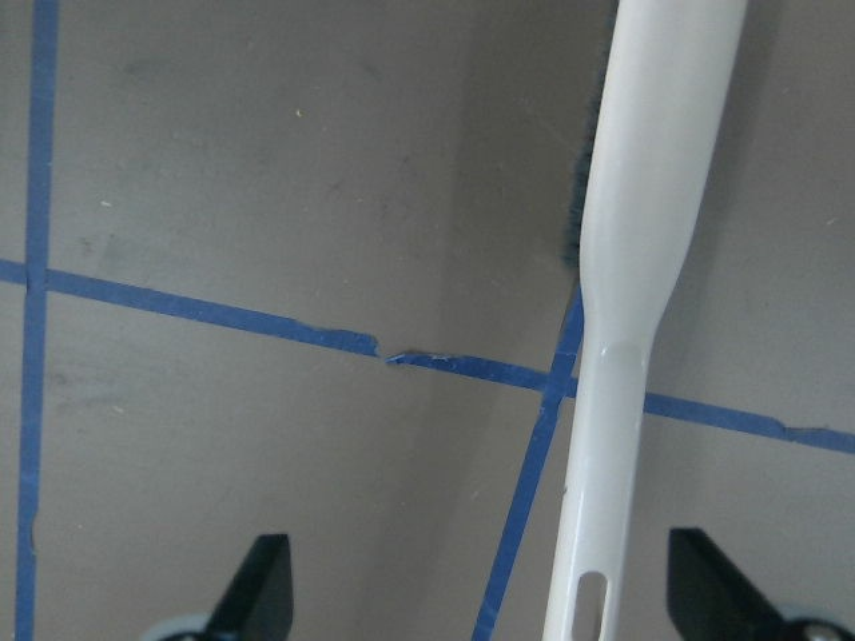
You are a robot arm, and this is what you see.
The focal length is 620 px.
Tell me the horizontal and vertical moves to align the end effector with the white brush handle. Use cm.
Right: 6.4 centimetres and up: 13.8 centimetres.

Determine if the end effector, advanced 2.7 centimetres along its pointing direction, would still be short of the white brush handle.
Yes.

